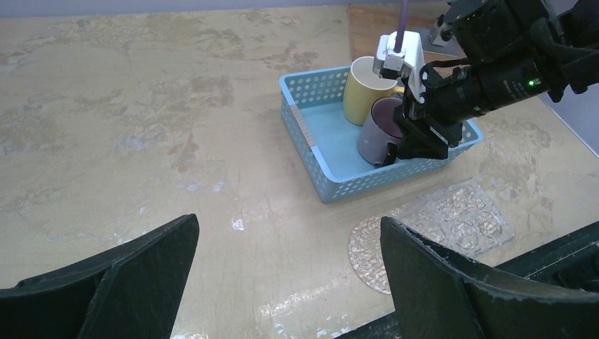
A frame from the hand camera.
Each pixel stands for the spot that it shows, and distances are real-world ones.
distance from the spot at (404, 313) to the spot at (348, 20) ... 0.782 m
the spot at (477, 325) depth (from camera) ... 0.066 m
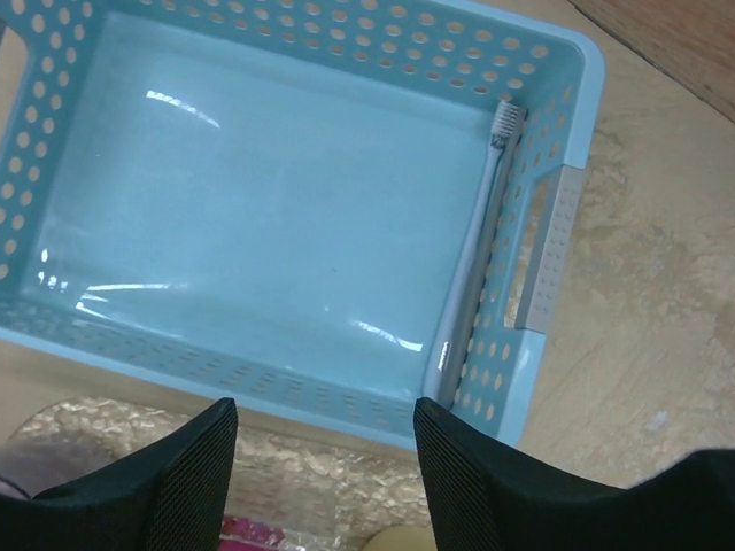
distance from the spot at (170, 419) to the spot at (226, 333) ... 0.062 m
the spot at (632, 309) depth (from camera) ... 0.322 m
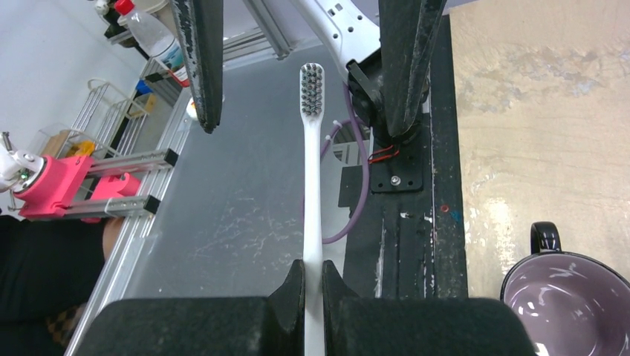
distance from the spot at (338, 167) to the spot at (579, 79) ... 0.335 m
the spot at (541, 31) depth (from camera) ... 0.467 m
